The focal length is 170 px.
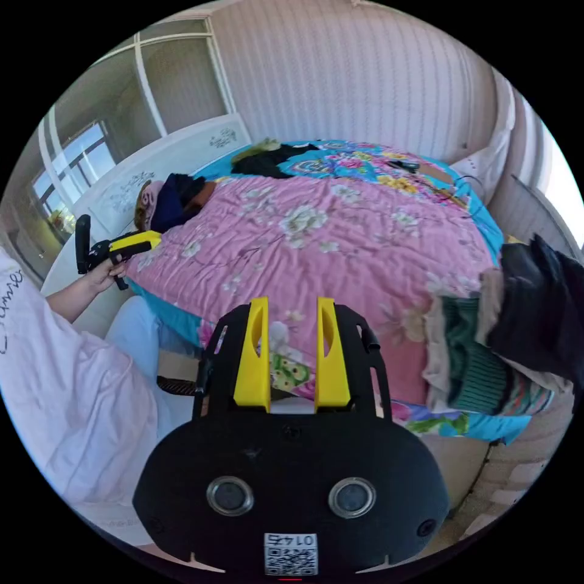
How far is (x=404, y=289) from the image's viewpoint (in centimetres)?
31.9

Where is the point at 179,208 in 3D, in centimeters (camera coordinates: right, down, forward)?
(-47.2, -38.4, 58.4)

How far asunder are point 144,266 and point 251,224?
47.3 centimetres

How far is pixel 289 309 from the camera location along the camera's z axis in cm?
34.2

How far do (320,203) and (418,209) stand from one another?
1.197 ft

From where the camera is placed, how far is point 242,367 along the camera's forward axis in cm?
7.0

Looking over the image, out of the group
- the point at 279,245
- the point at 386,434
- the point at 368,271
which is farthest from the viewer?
the point at 279,245

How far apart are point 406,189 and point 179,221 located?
1.000 m

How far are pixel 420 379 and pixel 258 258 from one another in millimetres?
448

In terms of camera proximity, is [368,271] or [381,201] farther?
[381,201]

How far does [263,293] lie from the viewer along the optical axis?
1.227 ft

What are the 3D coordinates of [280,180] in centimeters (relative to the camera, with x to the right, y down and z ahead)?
(-4.1, -53.8, 67.5)

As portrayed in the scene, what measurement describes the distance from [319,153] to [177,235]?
3.278 ft

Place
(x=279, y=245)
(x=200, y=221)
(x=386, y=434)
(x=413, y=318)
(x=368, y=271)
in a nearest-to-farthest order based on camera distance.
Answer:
(x=386, y=434), (x=413, y=318), (x=368, y=271), (x=279, y=245), (x=200, y=221)

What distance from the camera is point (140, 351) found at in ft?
1.109

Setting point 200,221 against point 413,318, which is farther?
point 200,221

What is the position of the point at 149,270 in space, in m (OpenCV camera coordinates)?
(-0.532, -0.105, 0.513)

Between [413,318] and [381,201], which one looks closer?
[413,318]

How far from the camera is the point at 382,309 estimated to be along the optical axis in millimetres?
306

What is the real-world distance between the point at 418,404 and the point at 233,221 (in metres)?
0.713

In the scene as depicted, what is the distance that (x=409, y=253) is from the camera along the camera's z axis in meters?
0.368

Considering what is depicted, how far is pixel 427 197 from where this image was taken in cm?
51.7

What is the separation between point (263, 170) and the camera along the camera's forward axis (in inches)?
31.07
